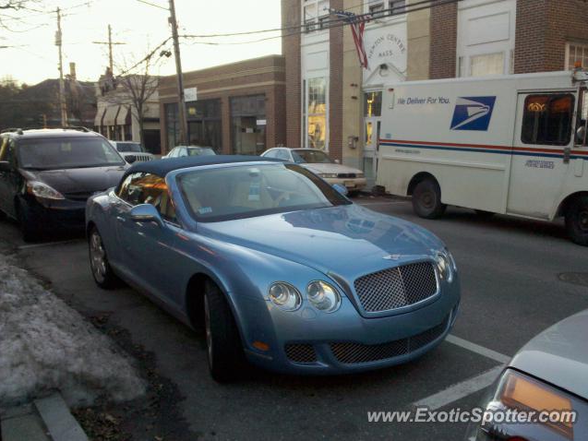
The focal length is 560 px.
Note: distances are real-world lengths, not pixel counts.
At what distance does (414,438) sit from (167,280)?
2395 mm

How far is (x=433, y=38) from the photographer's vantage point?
17972 millimetres

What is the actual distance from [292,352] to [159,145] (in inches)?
1669

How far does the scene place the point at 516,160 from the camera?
1023cm

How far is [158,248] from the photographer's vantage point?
189 inches

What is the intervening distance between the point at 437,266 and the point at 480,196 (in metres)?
7.46

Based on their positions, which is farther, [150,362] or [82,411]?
[150,362]

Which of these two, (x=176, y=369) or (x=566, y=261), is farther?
(x=566, y=261)

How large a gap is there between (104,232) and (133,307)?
991 millimetres

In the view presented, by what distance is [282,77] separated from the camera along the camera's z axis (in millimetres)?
26406

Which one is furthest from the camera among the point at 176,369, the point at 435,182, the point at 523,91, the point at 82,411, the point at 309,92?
the point at 309,92

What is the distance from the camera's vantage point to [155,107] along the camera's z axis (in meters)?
43.8

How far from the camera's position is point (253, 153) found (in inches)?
1137

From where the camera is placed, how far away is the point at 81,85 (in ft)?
221

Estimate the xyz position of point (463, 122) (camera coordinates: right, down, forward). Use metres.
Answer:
(3.36, -1.94, 11.03)

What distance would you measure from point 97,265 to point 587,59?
15058mm

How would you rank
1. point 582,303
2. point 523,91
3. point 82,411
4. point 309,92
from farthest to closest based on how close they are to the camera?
point 309,92 → point 523,91 → point 582,303 → point 82,411

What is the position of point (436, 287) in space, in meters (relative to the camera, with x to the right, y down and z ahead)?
(1.00, 0.47, 3.91)

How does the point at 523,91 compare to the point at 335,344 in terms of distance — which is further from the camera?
the point at 523,91

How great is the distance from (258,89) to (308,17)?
4751mm

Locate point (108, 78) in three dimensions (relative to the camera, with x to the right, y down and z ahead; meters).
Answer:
(-11.78, -9.00, 35.43)

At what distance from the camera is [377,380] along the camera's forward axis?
3926 millimetres

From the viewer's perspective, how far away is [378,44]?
20424 mm
